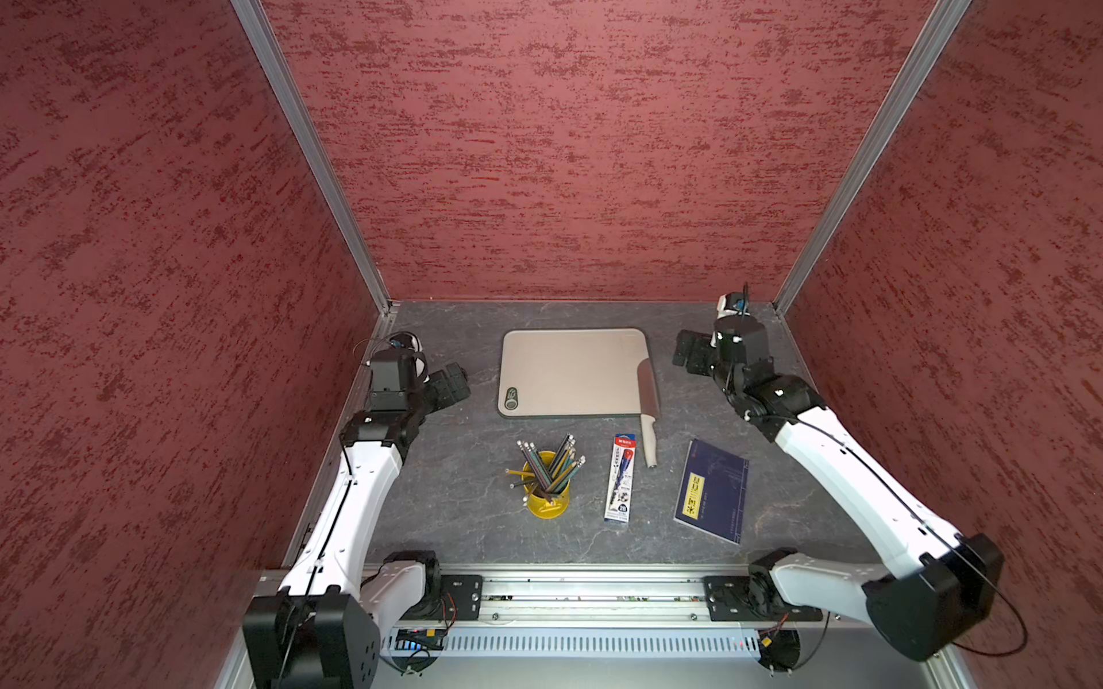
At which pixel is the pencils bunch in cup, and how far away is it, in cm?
(547, 483), 81.6 cm
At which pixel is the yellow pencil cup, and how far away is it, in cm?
(539, 504), 78.3 cm
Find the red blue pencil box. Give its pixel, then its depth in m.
(622, 462), 0.906 m
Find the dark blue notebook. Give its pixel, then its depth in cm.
(711, 498), 87.0 cm
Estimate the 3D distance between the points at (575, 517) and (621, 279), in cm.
66.2
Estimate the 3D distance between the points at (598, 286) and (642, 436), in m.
0.475
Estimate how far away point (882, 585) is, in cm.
46.3
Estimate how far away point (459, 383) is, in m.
0.740
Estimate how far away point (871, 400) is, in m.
0.917
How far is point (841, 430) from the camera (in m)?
0.496
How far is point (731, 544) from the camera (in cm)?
82.0
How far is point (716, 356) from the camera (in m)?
0.614
